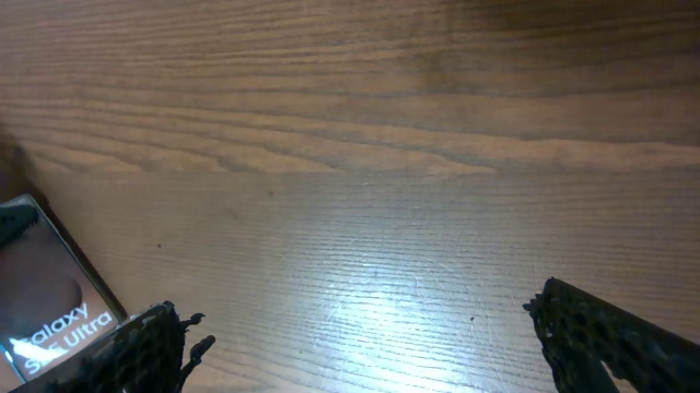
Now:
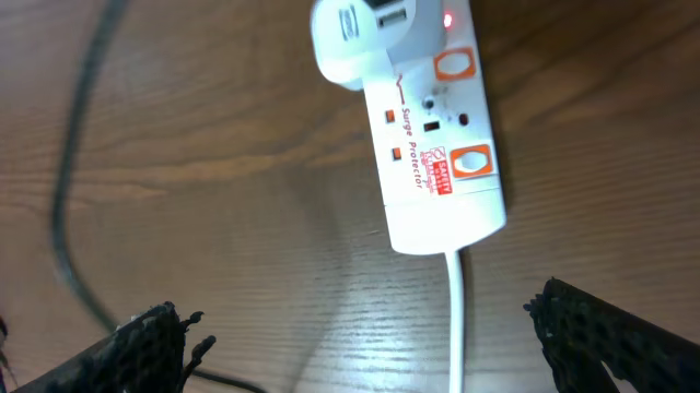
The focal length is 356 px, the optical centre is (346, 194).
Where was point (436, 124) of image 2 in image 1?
out of view
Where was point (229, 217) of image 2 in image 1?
[603, 220]
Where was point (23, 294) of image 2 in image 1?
[189, 269]
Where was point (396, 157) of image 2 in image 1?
out of view
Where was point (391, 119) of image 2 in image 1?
out of view
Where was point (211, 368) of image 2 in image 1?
out of view
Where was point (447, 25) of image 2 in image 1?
out of view
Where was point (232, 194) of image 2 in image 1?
[618, 192]
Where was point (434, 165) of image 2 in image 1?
out of view
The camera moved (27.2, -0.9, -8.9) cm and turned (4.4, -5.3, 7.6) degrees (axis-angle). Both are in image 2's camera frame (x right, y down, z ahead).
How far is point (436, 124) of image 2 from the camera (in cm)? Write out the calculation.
Same point in image 1: out of view, so can't triangulate
Depth by eye ≈ 19.7 cm
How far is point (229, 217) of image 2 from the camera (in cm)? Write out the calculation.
Same point in image 1: (603, 220)
Lens distortion: small
With the camera's turn undone = (603, 220) rotated by (-4.4, 5.3, -7.6) degrees = (662, 211)
Shift in x = 662 − 229 = 433 px
Pixels from centre = 662 − 346 = 316 px
Depth = (focal length × move right − pixels from centre × move ahead) ÷ shift = (356 × 27.2 − 316 × (-8.9)) ÷ 433 = (9683.2 − (-2812.4)) ÷ 433 = 12495.6 ÷ 433 = 28.9 cm
